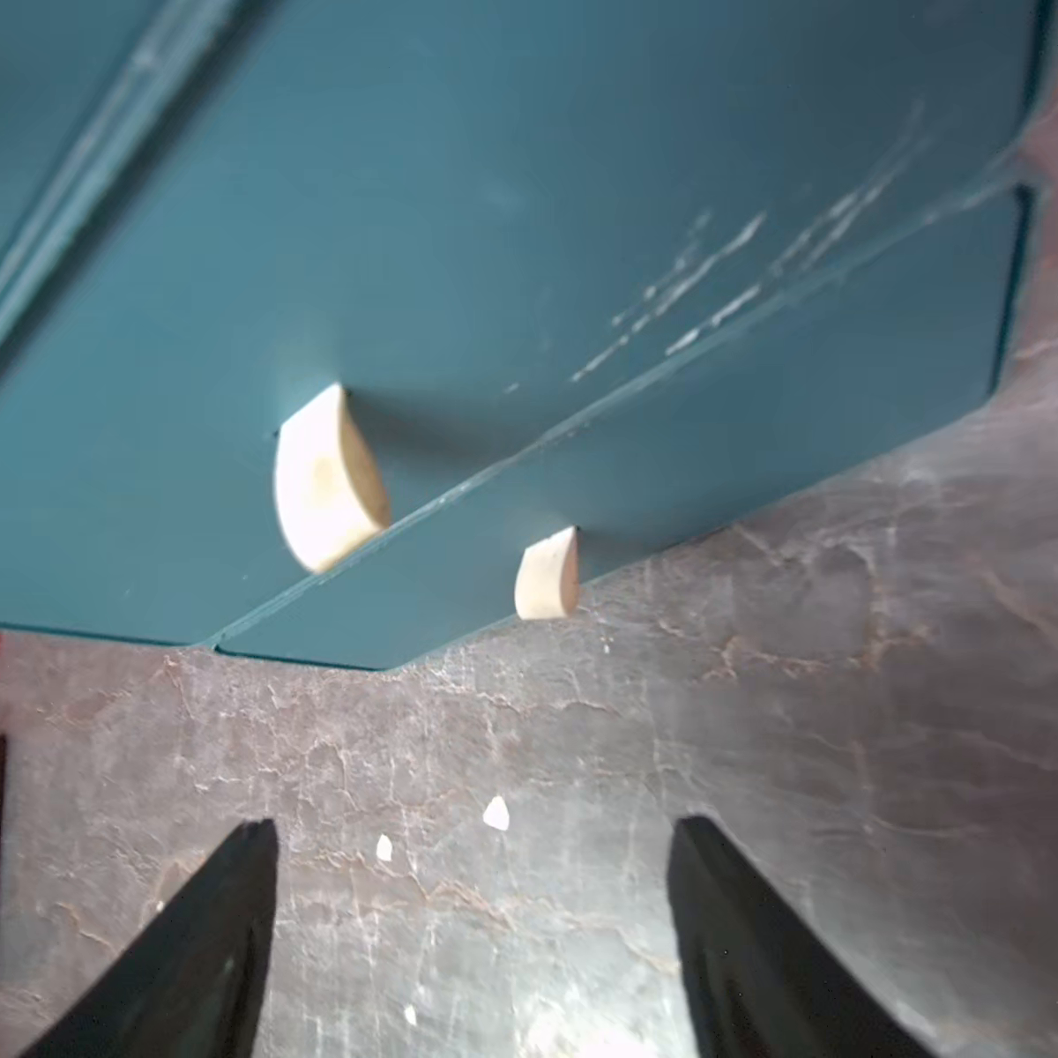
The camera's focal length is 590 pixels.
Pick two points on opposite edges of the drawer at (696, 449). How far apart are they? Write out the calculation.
True span ≈ 18.6 cm
Edges: (291, 660), (1017, 282)
Span in the image = √((1017 − 291)² + (660 − 282)²) = 819 px
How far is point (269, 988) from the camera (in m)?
0.22
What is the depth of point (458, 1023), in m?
0.17
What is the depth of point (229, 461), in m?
0.10
